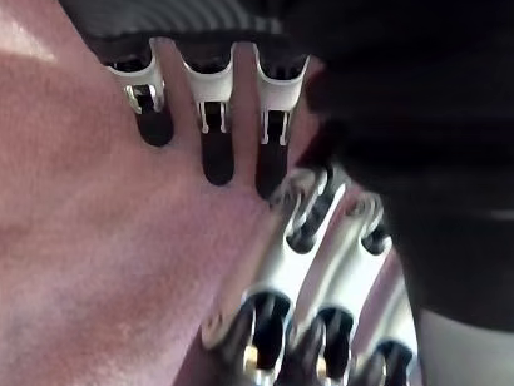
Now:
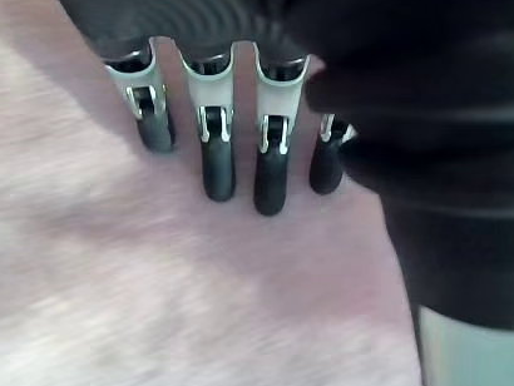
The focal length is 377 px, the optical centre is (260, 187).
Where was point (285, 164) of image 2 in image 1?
moved
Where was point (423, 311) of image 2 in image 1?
on the gripper
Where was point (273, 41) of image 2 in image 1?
on the gripper
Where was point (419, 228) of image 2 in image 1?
on the gripper
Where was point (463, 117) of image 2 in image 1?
on the gripper
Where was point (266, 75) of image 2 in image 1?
on the gripper
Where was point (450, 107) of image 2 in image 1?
on the gripper
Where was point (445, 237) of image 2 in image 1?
on the gripper
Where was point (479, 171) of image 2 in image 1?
on the gripper
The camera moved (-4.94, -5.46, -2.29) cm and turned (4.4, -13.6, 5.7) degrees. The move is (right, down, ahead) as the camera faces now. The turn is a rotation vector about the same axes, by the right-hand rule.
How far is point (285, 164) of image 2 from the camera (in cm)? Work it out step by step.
Match in image 1: it moved, so can't triangulate
Depth by eye ≈ 15.8 cm
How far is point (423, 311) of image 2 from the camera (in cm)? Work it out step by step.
Match in image 1: it moves with the camera, so can't triangulate
Depth by eye ≈ 6.9 cm
